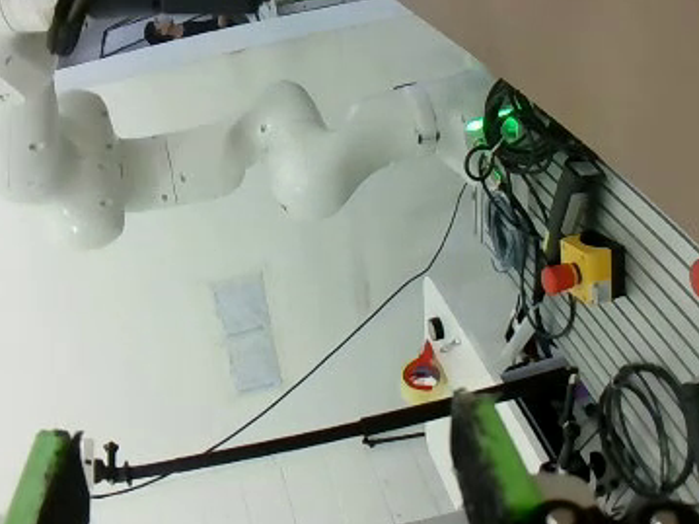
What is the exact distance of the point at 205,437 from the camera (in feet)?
9.542

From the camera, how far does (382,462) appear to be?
3.291 metres

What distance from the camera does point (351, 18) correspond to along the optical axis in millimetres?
2048

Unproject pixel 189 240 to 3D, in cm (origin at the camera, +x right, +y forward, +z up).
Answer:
(-53.8, 232.1, 7.1)

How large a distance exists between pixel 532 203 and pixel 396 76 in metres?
1.188

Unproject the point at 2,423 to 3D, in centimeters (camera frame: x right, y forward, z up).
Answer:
(-140.8, 258.1, -68.2)

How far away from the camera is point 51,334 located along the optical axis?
2.384 metres

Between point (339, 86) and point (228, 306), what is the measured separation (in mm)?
911

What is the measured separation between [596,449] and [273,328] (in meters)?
1.730

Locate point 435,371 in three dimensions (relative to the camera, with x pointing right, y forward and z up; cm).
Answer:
(18.7, 149.6, -23.5)

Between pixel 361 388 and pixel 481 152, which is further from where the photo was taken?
pixel 361 388

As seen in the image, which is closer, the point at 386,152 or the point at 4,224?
the point at 386,152

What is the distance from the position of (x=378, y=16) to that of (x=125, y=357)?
1.535m

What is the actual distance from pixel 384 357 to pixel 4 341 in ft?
4.866

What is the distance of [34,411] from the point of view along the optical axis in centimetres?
258.4

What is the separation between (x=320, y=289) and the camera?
2.591 metres

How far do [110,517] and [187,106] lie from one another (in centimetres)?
210.9

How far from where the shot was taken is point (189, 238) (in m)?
2.315

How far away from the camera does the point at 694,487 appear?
79.3 centimetres

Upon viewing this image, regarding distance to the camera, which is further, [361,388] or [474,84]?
[361,388]

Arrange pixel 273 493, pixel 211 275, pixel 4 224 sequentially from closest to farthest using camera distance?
pixel 4 224 < pixel 211 275 < pixel 273 493

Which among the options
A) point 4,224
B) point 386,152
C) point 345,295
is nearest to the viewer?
point 386,152

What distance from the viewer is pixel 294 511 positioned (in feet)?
10.154
